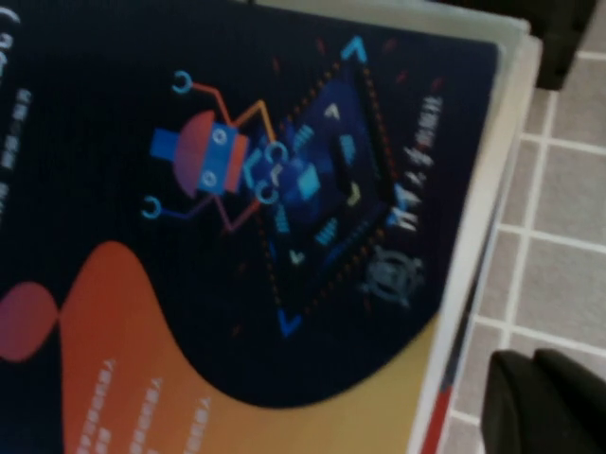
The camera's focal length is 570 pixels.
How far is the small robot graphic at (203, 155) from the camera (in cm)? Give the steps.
Physical size ~ 3.0 cm
Edges: (152, 141), (248, 168)
Apparent size = sqrt((248 - 152)**2 + (168 - 141)**2) = 100 px
Depth = focal length * physical size / apparent size = 570 * 3.0 / 100 = 17.1 cm
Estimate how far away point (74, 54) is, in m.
0.177
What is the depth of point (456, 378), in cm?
20.5
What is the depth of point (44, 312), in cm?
17.2
